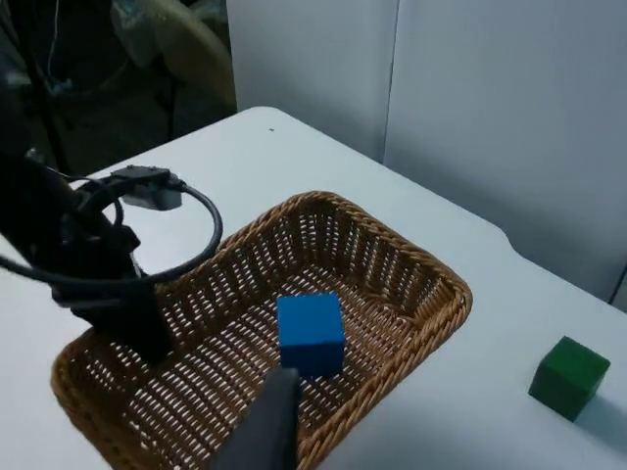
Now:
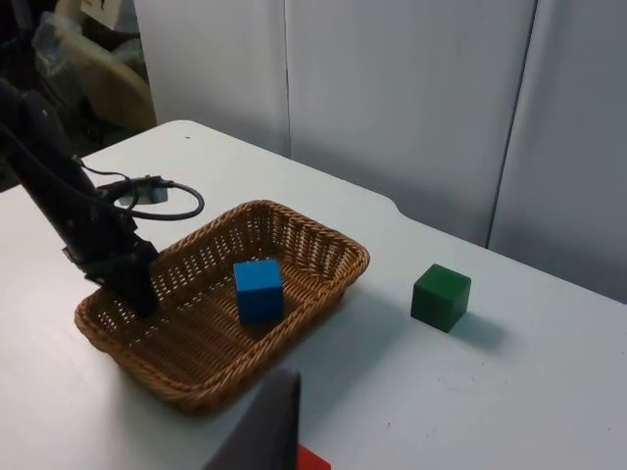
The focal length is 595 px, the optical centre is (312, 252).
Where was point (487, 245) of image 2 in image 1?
[612, 299]
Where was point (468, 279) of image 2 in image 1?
[608, 363]
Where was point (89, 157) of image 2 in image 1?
[165, 146]
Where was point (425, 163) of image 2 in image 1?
[550, 191]
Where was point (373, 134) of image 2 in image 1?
[488, 150]
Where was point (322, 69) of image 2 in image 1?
[436, 68]
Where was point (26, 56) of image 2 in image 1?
[103, 6]
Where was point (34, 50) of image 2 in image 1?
[111, 1]
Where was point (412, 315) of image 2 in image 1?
[530, 393]
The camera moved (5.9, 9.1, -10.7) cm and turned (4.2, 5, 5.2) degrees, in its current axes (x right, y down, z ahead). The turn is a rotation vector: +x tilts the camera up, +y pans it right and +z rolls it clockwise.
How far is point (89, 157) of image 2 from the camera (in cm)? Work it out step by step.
In image 1: (165, 146)
Lens distortion: small
Corrected for the turn = (165, 146) rotated by (-4.2, -5, -5.2) degrees = (103, 205)
Shift in y = 205 - 157 = 48 px
Pixels from centre = 205 - 252 = -47 px
Depth = (focal length · move down - pixels from centre · move ahead) / shift = (595 · 9.1 - (-47) · (-10.7)) / 48 = (5414.5 - 502.9) / 48 = 4911.6 / 48 = 102.3 cm
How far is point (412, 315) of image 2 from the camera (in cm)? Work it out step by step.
In image 1: (530, 393)
Lens distortion: small
Corrected for the turn = (530, 393) rotated by (-4.2, -5, -5.2) degrees = (490, 417)
Shift in y = 417 - 315 = 102 px
Pixels from centre = 417 - 252 = 165 px
Depth = (focal length · move down - pixels from centre · move ahead) / shift = (595 · 9.1 - 165 · (-10.7)) / 102 = (5414.5 - (-1765.5)) / 102 = 7180 / 102 = 70.4 cm
